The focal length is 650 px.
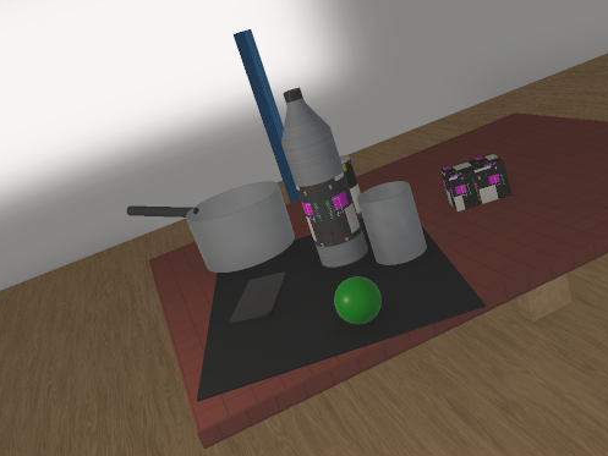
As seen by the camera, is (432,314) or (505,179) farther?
(505,179)

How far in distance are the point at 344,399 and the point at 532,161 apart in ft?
4.34

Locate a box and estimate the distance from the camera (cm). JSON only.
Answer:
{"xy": [476, 181], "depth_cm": 118.7}

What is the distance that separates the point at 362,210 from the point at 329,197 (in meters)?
0.07

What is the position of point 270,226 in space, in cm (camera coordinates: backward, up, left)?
(-127.5, 0.2, 6.4)

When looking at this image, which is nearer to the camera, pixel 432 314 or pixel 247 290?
pixel 432 314

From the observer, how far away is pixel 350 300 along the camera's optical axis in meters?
0.88

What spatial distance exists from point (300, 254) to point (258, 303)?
0.656 feet

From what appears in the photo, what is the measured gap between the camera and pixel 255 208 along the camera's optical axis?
1.25 metres

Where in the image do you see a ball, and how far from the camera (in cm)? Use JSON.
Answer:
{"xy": [357, 300], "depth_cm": 88.2}

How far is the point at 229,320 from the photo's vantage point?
1.05m

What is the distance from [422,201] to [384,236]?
0.979ft

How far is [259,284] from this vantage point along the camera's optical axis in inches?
45.47

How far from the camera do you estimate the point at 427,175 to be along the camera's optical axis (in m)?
1.47

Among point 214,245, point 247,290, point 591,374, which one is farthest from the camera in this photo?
point 591,374

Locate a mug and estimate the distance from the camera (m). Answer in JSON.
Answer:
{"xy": [392, 223], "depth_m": 1.043}

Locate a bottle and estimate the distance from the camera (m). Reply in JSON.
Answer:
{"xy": [321, 183], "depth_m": 1.086}

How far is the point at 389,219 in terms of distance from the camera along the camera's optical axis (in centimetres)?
104.1

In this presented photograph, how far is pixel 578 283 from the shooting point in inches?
101.55

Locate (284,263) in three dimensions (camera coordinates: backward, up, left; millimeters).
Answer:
(-1235, -67, 37)

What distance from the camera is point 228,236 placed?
1.25 metres
